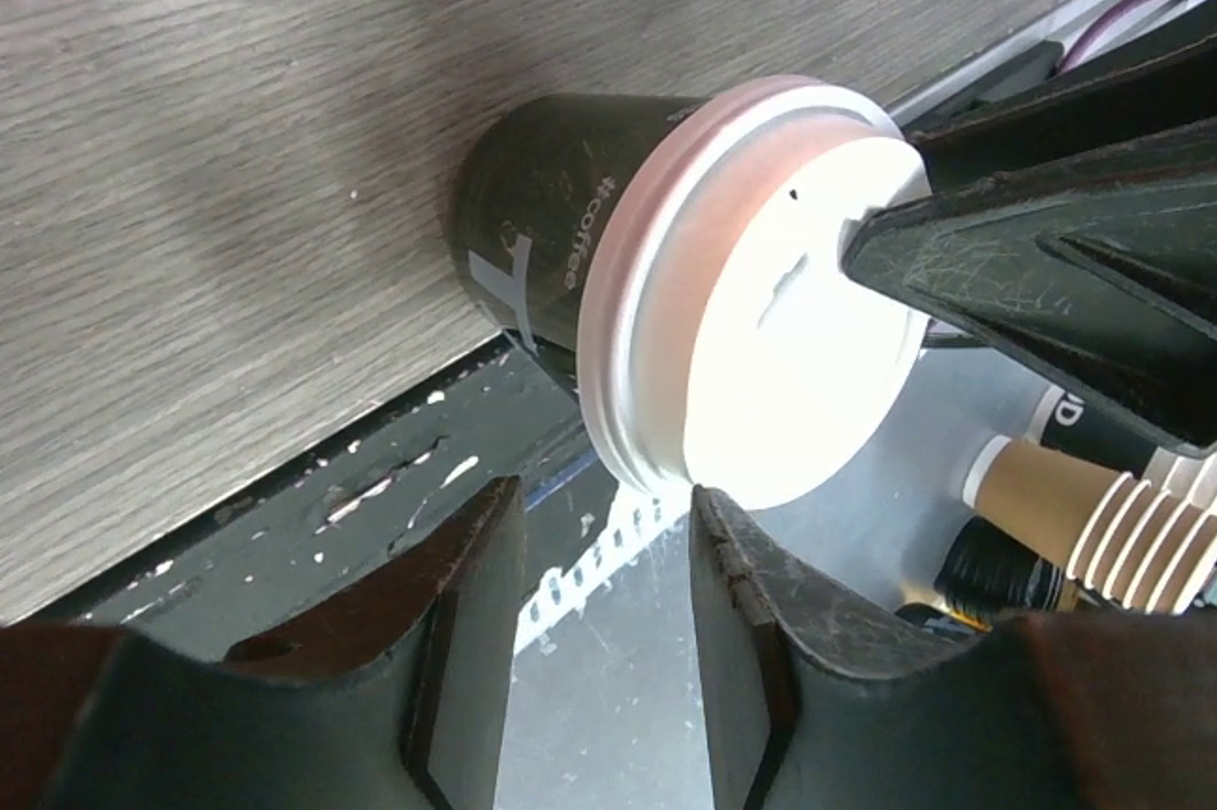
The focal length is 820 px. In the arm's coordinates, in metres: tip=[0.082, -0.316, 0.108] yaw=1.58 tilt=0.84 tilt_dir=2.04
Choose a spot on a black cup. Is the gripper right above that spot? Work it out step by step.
Black cup: pixel (553, 164)
Spot straight below the gripper: (345, 334)
Gap right in the picture ≈ 0.032 m
Gap up in the picture ≈ 0.045 m
Picture right, in the arm's axes = (cos(yaw), sin(yaw)) = (cos(1.58), sin(1.58)) = (-0.009, 1.000)
Picture up, in the arm's axes = (-sin(yaw), cos(yaw)) = (-1.000, -0.009)
Move = gap right · picture right + gap up · picture up = 0.032 · (-0.009, 1.000) + 0.045 · (-1.000, -0.009) = (-0.045, 0.032) m
Goal = tip + move = (0.082, -0.316) + (-0.045, 0.032) = (0.037, -0.284) m
Length of the move = √((-0.045)² + 0.032²) = 0.055 m
Lined up (within 0.02 m)? 0.055 ≥ 0.02, so no
